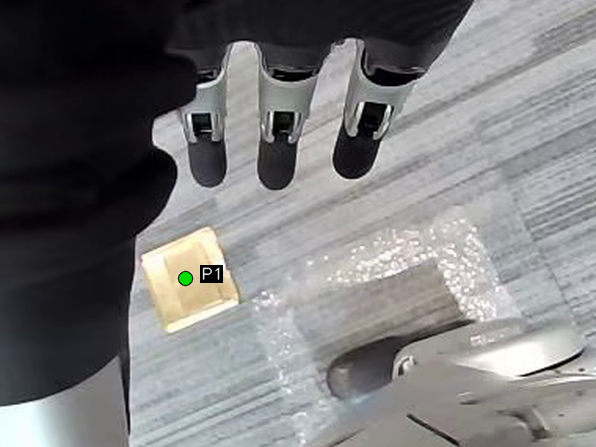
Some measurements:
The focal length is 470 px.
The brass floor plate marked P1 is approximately 11.2 centimeters in width.
